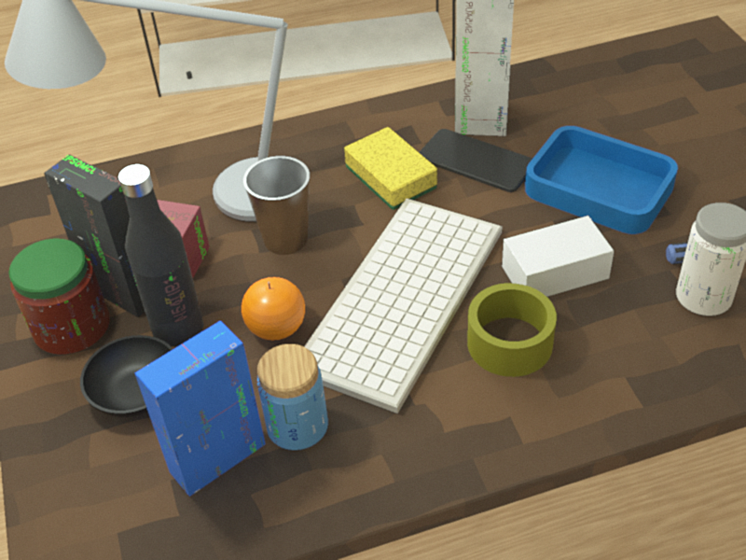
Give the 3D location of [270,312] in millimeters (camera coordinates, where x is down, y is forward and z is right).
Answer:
(35, 1103, -112)

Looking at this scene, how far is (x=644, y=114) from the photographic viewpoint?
4.594ft

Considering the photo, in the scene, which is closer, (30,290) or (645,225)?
(30,290)

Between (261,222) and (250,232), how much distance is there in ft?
0.23

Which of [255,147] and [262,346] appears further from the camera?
[255,147]

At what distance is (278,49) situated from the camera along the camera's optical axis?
1.16 metres

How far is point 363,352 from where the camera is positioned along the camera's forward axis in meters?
1.11

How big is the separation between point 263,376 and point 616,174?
23.04 inches

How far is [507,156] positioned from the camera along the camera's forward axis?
134.0cm

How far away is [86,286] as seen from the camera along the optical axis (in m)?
1.10

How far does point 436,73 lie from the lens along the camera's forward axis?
2.87 metres

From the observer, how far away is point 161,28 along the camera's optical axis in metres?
3.10

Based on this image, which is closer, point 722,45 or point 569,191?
point 569,191

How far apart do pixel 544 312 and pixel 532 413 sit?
0.12 metres

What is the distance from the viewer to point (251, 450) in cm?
103.9

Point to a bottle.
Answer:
(158,262)

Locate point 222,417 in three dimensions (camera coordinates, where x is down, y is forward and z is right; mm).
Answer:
(133, 975, -145)

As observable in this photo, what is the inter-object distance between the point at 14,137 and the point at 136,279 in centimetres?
186.9
